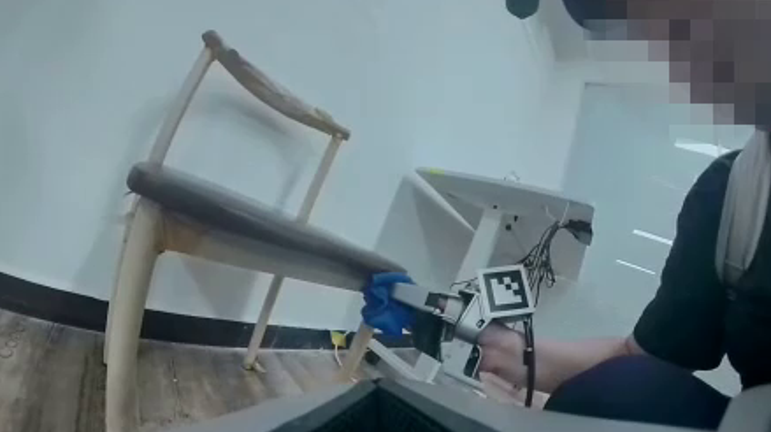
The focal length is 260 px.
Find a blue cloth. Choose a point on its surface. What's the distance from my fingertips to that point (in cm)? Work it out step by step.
Where the fingertips would meet: at (385, 378), depth: about 11.0 cm
Blue cloth: at (389, 315), depth: about 36.2 cm
Ahead = object depth - fingertip depth = 36.2 - 11.0 = 25.2 cm
Right of the fingertips: about 2.2 cm
Down from the fingertips: about 2.9 cm
Distance = sqrt(ahead^2 + right^2 + down^2) = sqrt(25.2^2 + 2.2^2 + 2.9^2) = 25.5 cm
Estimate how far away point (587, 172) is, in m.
1.511
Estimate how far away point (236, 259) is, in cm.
24.3
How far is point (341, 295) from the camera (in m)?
0.956
